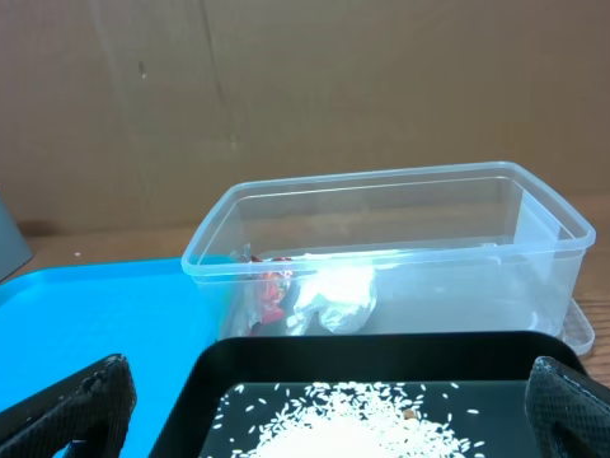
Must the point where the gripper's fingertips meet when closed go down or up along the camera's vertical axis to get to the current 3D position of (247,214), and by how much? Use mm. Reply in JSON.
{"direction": "up", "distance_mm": 51}

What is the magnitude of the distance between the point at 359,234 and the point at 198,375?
25.2cm

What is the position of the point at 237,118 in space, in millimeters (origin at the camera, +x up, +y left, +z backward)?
(155, 95, -587)

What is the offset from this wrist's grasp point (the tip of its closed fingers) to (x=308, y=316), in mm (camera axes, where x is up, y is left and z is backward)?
(-34, 2, -229)

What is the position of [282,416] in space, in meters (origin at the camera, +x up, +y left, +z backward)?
(-0.138, 0.016, -0.305)

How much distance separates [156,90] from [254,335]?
0.401 metres

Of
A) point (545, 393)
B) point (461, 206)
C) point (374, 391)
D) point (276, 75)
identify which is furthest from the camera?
point (276, 75)

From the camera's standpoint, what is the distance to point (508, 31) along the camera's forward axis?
0.504 metres

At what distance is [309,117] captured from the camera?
57.8cm

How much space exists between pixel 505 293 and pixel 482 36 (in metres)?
0.371

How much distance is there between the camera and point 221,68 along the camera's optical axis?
1.835 feet

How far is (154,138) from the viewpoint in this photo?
0.610 meters

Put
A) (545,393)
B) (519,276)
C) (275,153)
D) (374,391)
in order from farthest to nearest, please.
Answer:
1. (275,153)
2. (374,391)
3. (519,276)
4. (545,393)

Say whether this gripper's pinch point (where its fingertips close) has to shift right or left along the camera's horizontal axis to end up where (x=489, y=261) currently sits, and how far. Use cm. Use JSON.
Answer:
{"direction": "right", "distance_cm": 12.6}

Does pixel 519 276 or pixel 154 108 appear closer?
pixel 519 276

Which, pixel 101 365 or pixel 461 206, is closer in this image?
pixel 101 365

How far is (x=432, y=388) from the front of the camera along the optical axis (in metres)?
0.306

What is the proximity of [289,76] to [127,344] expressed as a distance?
1.246ft

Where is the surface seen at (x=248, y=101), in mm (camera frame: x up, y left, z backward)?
(177, 77, -575)

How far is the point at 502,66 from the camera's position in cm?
52.3

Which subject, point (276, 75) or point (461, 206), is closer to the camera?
point (461, 206)

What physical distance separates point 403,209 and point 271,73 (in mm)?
258

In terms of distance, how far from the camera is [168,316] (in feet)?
1.442

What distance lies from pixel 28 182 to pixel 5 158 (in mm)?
45

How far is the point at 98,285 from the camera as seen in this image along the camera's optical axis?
51.8cm

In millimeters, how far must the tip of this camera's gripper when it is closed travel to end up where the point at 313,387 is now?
248

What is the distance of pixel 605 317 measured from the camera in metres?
0.348
